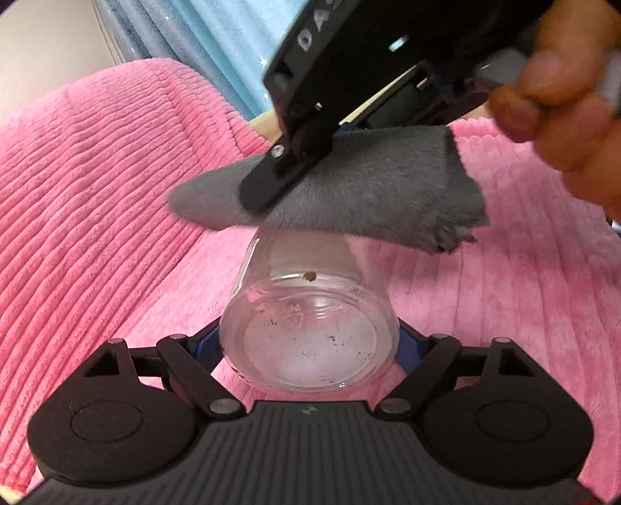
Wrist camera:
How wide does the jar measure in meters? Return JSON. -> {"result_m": 0.072}
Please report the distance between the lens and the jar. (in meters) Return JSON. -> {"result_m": 0.119}
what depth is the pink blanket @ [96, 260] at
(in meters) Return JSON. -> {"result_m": 0.328}
